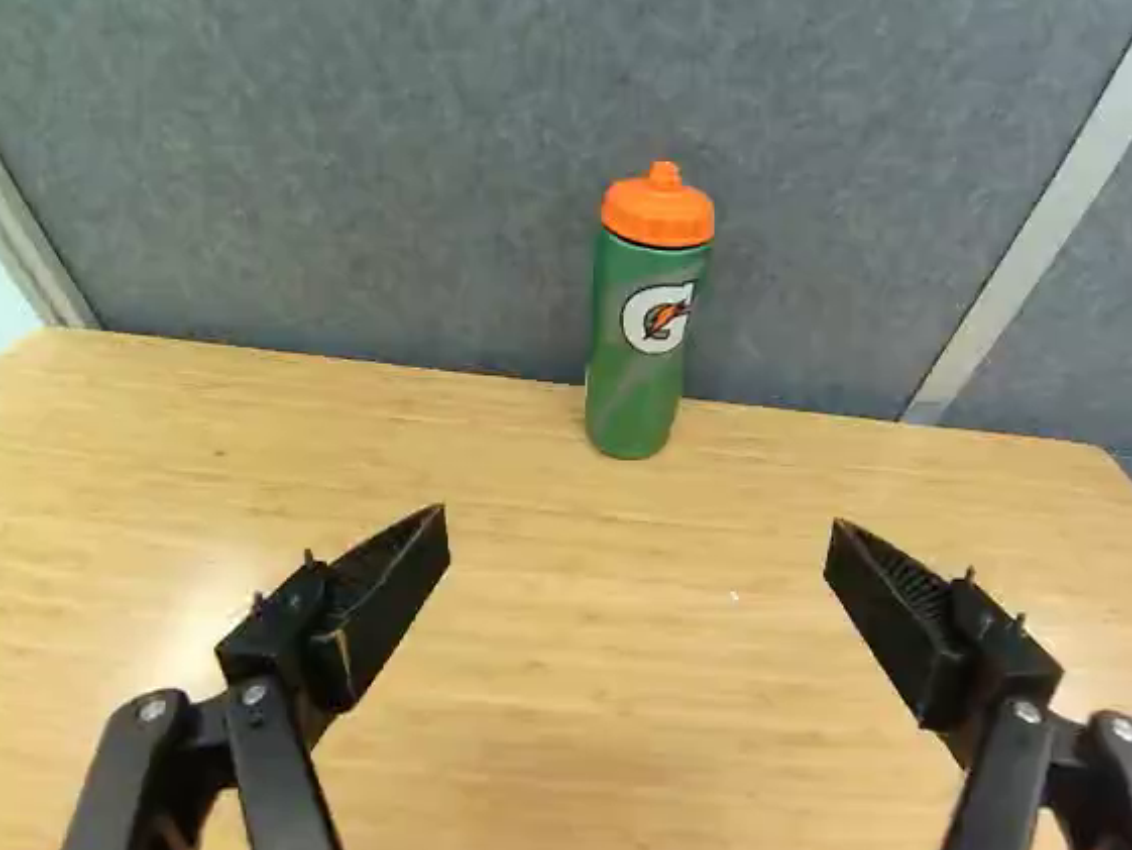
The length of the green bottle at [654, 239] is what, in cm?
21.5 centimeters
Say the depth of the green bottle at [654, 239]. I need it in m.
0.278 meters
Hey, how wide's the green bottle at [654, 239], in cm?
6.2 centimeters
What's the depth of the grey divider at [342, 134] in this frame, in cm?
35.5 centimeters
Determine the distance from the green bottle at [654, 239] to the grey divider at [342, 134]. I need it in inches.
10.4 inches
